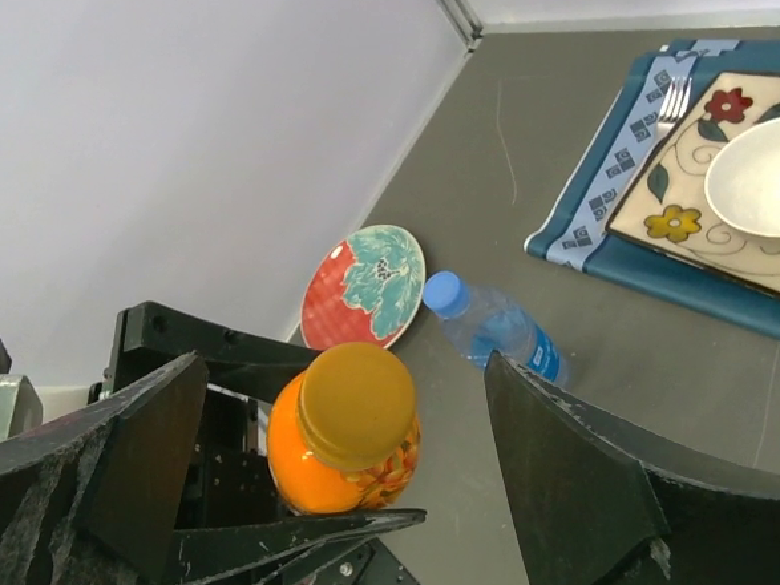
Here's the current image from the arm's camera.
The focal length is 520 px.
With x set to the small orange bottle at (342, 428)'s center column, would img[:, x:] contain the blue label at (549, 355)'s center? yes
To give the small orange bottle at (342, 428) more sideways clearance from the blue label at (549, 355), which way should the small orange bottle at (342, 428) be slid in the image, right or left? left
If you spun the picture half a turn, which of the blue cap at (445, 291) or the small orange bottle at (342, 428) would sit higher in the frame? the small orange bottle
